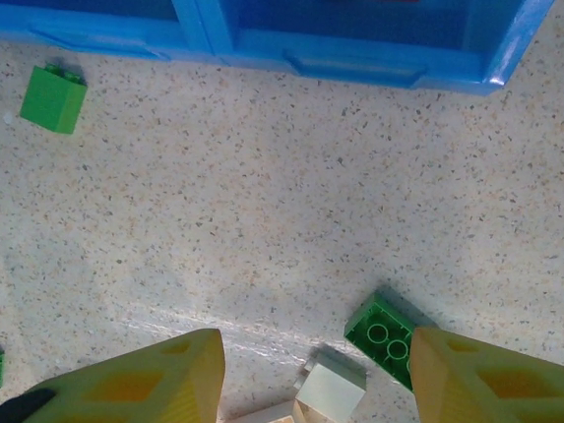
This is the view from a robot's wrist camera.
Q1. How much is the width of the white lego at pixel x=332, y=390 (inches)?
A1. 1.5 inches

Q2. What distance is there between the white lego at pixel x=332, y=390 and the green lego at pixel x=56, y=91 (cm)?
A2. 27.9 centimeters

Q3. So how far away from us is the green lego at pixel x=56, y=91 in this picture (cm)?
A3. 26.5 centimeters

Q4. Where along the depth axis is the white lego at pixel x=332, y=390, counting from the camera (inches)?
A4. 10.2 inches

